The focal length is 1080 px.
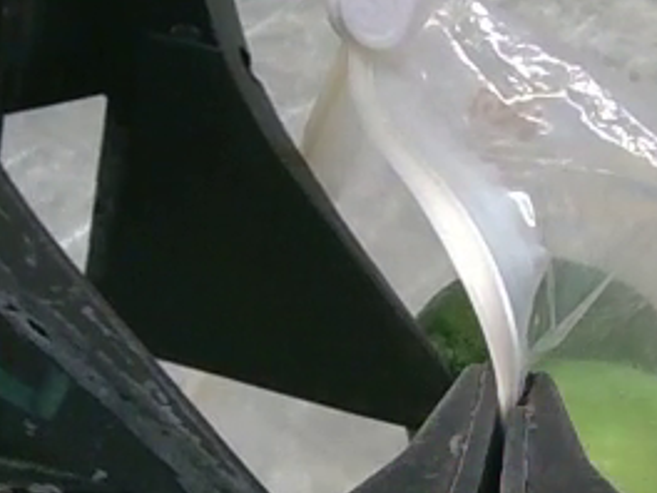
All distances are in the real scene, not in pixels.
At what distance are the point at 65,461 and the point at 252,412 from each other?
335 mm

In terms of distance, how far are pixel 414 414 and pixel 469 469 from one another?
0.123 m

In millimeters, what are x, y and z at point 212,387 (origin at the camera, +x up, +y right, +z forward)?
(-60, -47, 481)

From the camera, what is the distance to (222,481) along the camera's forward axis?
0.130 m

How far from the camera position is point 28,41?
19.2 centimetres

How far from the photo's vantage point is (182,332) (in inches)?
9.12

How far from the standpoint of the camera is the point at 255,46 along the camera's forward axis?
22.69 inches

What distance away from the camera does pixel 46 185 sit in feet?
1.944

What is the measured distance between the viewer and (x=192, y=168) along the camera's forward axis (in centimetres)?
22.3

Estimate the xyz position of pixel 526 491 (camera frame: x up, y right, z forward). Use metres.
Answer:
(-0.022, 0.018, 0.096)

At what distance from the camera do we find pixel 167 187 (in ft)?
0.738

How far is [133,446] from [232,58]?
0.361ft

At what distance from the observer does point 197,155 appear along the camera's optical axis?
22.2 cm

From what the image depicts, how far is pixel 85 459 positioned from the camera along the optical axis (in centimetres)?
13.0

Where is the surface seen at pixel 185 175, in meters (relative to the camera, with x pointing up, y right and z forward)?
(0.014, -0.027, 0.223)
